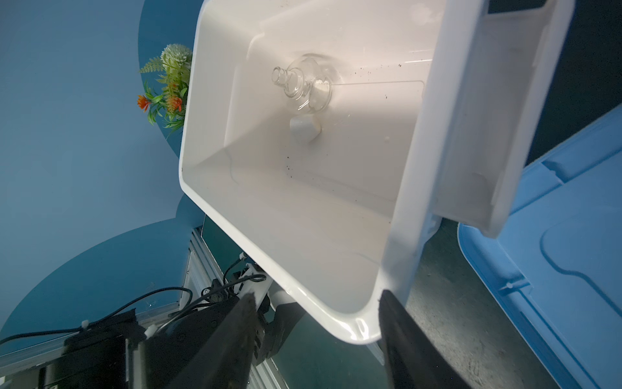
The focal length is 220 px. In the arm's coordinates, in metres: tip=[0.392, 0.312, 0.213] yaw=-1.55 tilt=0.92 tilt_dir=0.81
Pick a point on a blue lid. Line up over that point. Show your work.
Blue lid: pixel (549, 269)
Where the gripper would land: (434, 245)
Offset right in the image ≈ 0.085 m
Offset up in the image ≈ -0.010 m
Image right, in the arm's axes = (cos(yaw), sin(yaw)) = (cos(-1.55), sin(-1.55)) = (0.021, -1.000)
Image up, in the arm's axes = (-sin(yaw), cos(yaw)) = (1.000, 0.021)
Move = offset right * image right + offset up * image up = 0.085 * (0.021, -1.000) + (-0.010) * (1.000, 0.021) = (-0.008, -0.085) m
Target = tip + move = (0.392, 0.312) + (-0.008, -0.085) = (0.384, 0.227) m
Distance to move = sqrt((-0.008)^2 + (-0.085)^2) = 0.085 m
Lined up before the move (within 0.02 m)? 0.085 >= 0.02, so no
